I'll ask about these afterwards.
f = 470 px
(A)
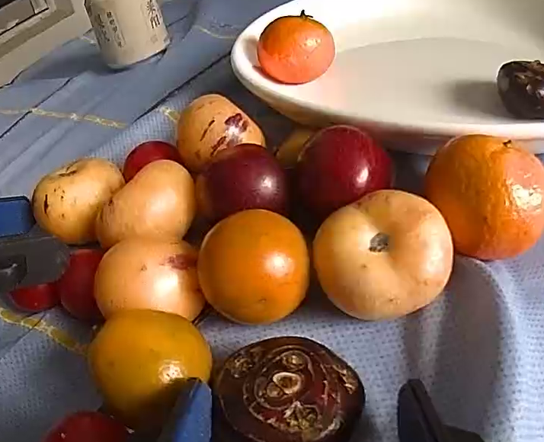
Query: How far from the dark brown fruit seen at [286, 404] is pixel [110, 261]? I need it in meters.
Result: ~0.082 metres.
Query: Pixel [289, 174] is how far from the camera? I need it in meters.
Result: ~0.185 metres.
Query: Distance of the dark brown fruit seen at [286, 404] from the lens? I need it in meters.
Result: ~0.114 metres.
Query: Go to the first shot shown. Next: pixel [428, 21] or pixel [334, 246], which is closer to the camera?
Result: Pixel [334, 246].
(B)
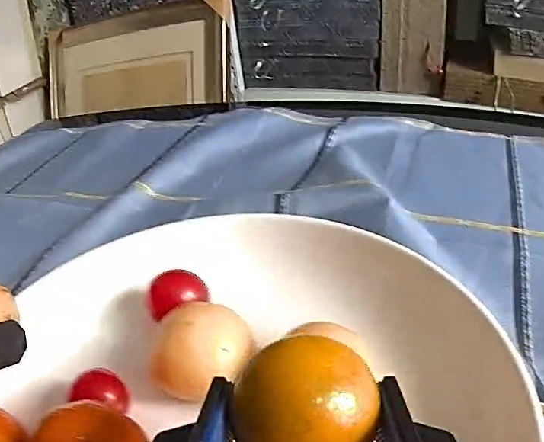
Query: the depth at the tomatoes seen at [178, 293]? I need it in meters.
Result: ~0.219 metres.
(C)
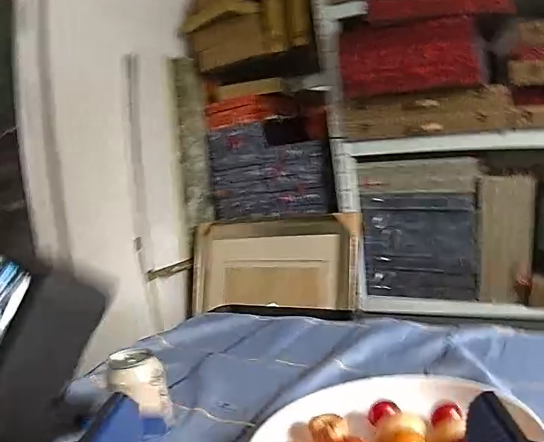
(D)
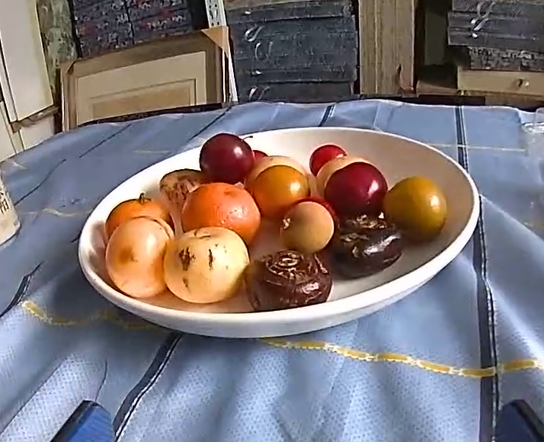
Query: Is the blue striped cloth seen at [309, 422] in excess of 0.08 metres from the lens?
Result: Yes.
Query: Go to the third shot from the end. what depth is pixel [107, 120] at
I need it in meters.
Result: ~0.596 metres.
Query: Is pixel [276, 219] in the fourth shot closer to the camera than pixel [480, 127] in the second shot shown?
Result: Yes.
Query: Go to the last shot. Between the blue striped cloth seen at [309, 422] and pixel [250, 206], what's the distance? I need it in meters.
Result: ~0.140 metres.
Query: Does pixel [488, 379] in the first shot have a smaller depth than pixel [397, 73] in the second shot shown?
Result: Yes.
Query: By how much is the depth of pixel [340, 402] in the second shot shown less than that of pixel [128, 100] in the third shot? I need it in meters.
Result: 1.578 metres.
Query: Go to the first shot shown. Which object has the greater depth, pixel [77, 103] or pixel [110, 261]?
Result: Pixel [77, 103].
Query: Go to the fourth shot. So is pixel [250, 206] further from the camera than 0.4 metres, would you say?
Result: No.
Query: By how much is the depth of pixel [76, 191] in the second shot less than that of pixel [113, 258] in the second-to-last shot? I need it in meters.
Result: 1.194 metres.
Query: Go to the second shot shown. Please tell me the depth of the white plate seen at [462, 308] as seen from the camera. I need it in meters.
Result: ~0.179 metres.
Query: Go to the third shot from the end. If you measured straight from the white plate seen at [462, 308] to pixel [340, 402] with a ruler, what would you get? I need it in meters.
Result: ~0.106 metres.
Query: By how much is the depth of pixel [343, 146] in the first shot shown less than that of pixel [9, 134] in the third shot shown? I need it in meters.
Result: 1.209 metres.
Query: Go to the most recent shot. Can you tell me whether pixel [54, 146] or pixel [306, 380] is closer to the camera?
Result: Pixel [306, 380].
